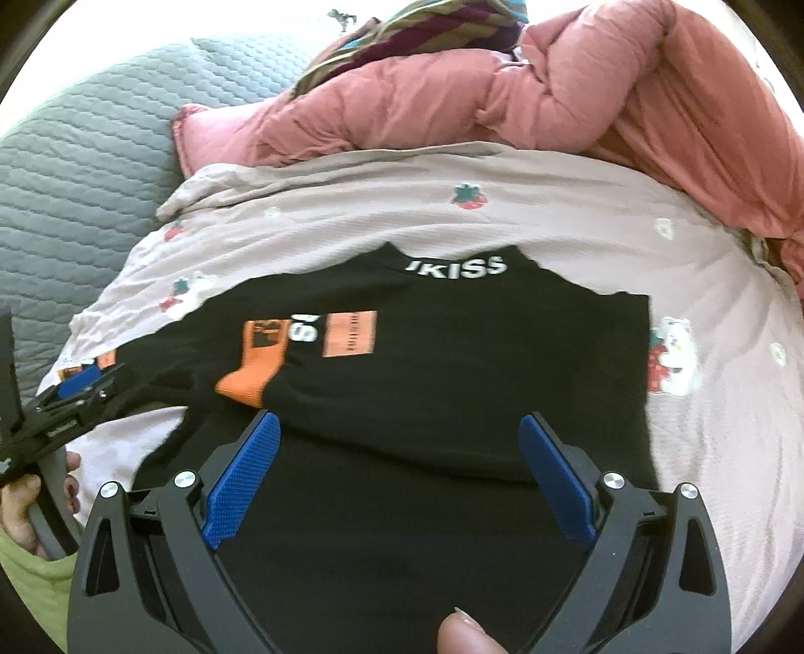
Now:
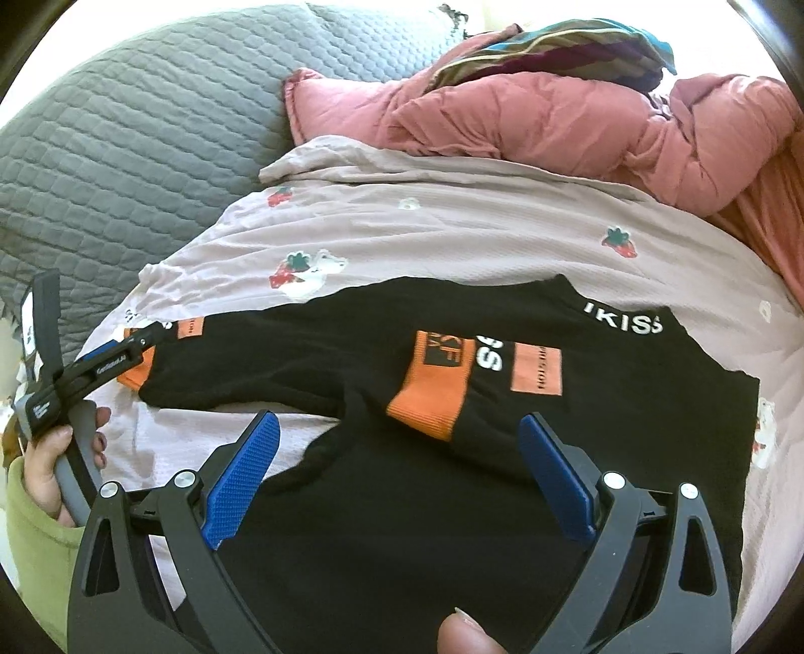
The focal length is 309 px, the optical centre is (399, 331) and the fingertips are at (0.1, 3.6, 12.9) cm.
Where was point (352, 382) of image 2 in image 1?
[201, 374]
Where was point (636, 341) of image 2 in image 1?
[469, 286]
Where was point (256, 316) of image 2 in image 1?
[148, 338]
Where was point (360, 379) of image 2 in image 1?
[207, 370]
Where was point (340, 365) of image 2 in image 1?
[196, 362]
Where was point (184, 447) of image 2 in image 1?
[105, 453]
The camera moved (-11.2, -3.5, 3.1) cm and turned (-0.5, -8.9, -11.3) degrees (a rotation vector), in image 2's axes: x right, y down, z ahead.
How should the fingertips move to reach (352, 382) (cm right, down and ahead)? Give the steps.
Match in image 1: (201, 374)
Lens distortion: too large to triangulate
Depth ~ 23.2 cm
Right of the camera = (x - centre x) * depth / focal length = (352 - 399) * 23.2 / 309 = -3.5 cm
Down from the camera = (y - centre y) * depth / focal length = (382 - 331) * 23.2 / 309 = 3.8 cm
From the fingertips = (right, down, depth) - fingertips = (-3.5, 3.8, 23.2) - (0.1, 3.6, 12.9) = (-3.6, 0.2, 10.3) cm
Between the fingers? no
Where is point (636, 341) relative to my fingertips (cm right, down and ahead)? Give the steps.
Match in image 1: (469, 286)
Lens distortion: too large to triangulate
Depth ~ 22.7 cm
Right of the camera ~ 22.3 cm
Down from the camera ~ 1.0 cm
From the fingertips = (right, down, depth) - fingertips = (22.3, 1.0, 22.7) - (0.1, 3.6, 12.9) = (22.2, -2.6, 9.8) cm
Between the fingers? no
